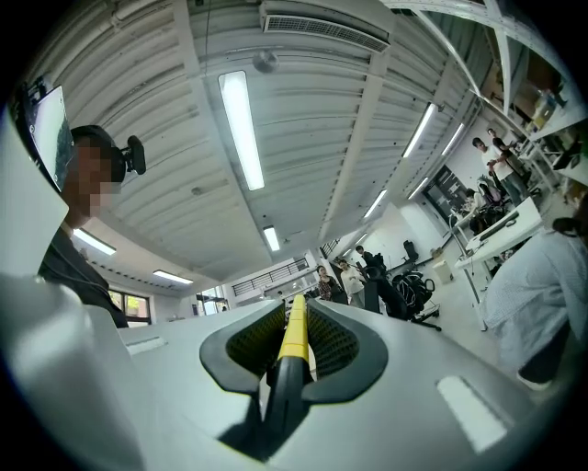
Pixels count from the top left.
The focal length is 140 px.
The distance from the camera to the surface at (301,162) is 2.017 meters.
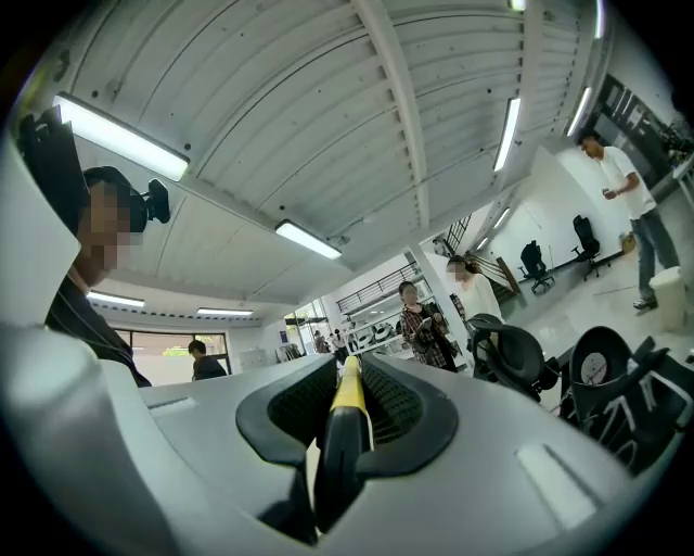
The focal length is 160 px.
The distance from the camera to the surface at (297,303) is 4.530 meters.
